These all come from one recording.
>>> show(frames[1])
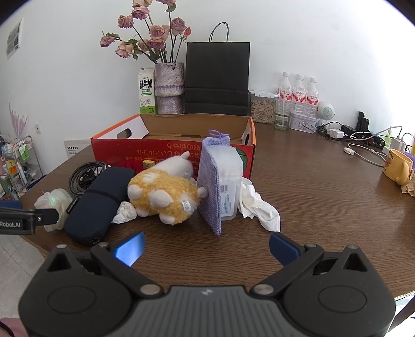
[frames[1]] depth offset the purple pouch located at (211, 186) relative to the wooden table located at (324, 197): -96 mm
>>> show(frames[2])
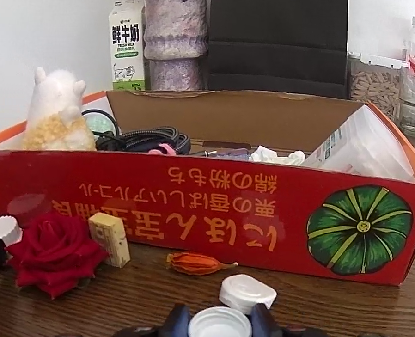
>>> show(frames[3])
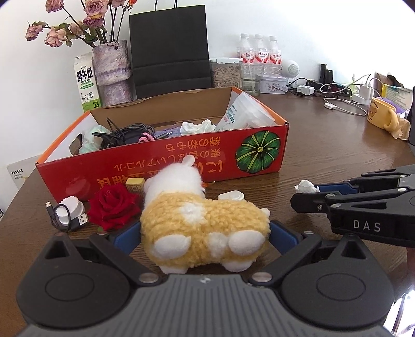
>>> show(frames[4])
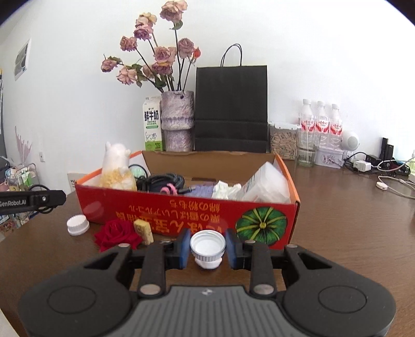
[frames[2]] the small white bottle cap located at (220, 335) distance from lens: 126 mm
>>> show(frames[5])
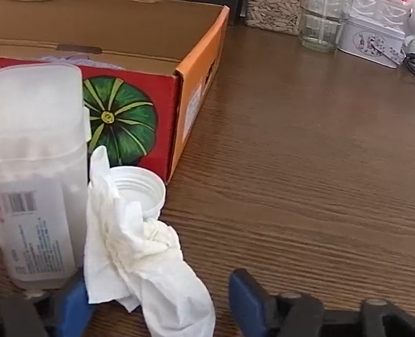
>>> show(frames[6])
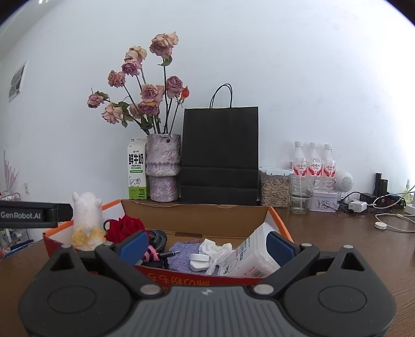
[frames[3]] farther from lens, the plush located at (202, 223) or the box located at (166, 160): The box
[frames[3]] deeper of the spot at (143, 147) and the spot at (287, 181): The spot at (287, 181)
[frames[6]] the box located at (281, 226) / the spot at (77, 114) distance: 1086 mm
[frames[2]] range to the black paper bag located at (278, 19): 580 mm
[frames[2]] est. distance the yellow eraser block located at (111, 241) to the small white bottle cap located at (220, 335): 101 mm
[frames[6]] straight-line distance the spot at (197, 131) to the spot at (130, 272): 600 mm
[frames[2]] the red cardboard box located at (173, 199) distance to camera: 196 mm
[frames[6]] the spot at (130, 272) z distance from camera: 64 mm
